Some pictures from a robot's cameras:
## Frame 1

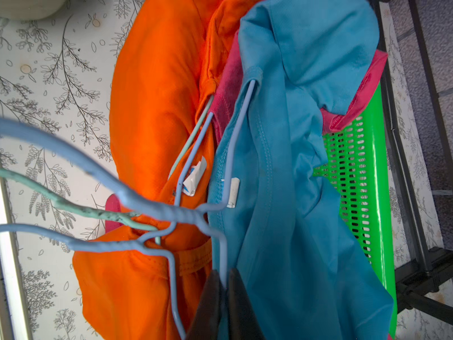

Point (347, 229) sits 25 centimeters from the camera.
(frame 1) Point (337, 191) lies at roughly 26 centimeters from the camera.
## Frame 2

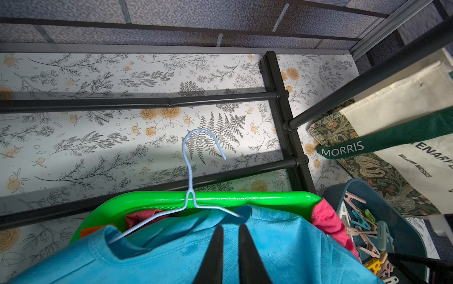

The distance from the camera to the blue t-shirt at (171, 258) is 18 centimeters.
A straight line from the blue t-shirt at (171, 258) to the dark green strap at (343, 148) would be 41 centimeters long.
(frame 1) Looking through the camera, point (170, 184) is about 13 centimeters away.
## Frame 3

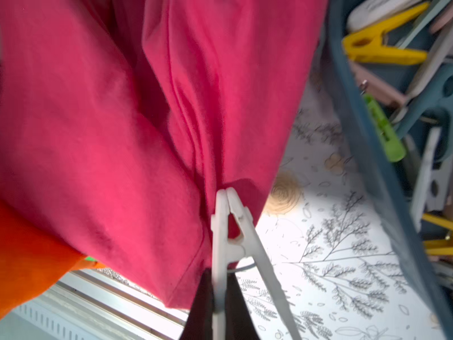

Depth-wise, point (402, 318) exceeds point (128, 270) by 4 centimeters.
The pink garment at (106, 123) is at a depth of 11 centimeters.
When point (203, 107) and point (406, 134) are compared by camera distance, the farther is point (406, 134).
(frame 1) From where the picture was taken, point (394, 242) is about 38 centimeters away.
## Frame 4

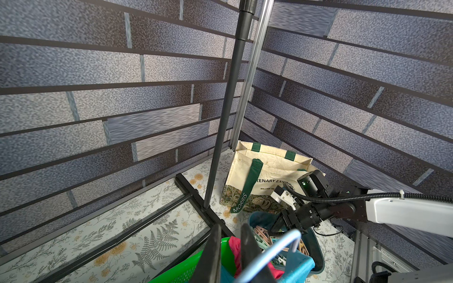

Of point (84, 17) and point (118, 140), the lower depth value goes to point (84, 17).
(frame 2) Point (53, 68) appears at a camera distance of 29 centimeters.
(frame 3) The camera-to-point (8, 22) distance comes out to 12 centimeters.
